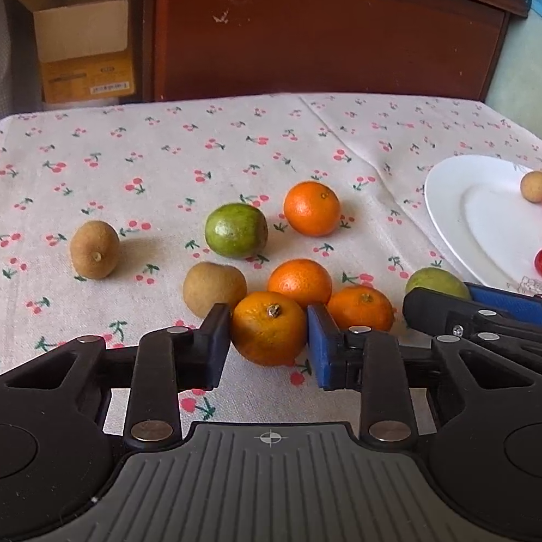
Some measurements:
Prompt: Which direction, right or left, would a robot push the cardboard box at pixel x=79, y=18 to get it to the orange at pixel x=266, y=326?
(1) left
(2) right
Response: (2) right

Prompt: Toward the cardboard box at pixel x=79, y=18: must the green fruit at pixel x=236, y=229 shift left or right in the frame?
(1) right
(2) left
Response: (2) left

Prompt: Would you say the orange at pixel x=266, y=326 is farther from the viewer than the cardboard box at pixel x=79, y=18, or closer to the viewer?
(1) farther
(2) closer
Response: (2) closer

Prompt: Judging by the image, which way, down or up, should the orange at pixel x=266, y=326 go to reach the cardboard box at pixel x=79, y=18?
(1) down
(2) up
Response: (2) up

